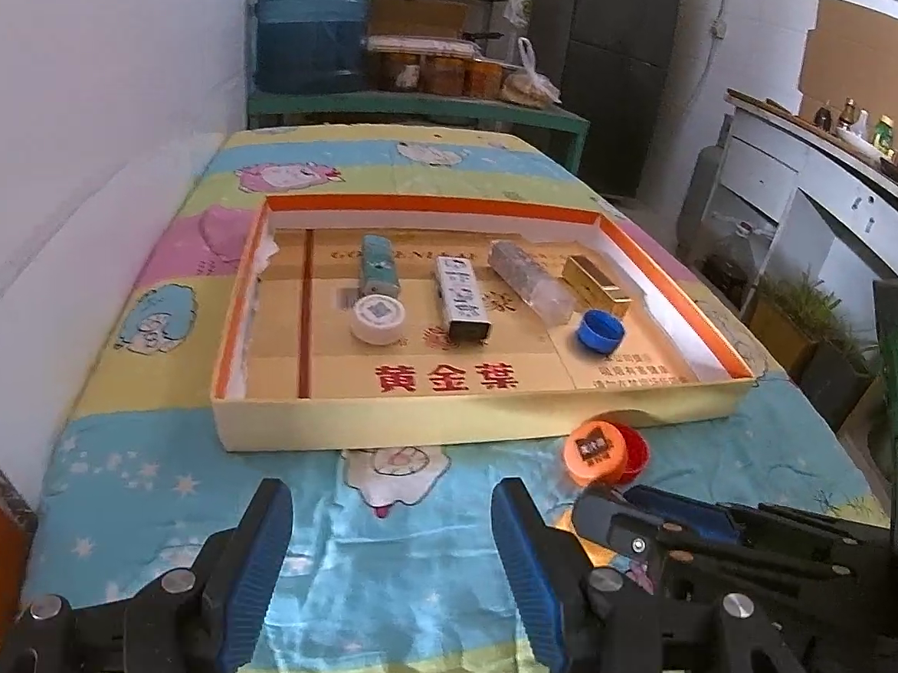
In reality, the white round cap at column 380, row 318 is 3 cm wide.
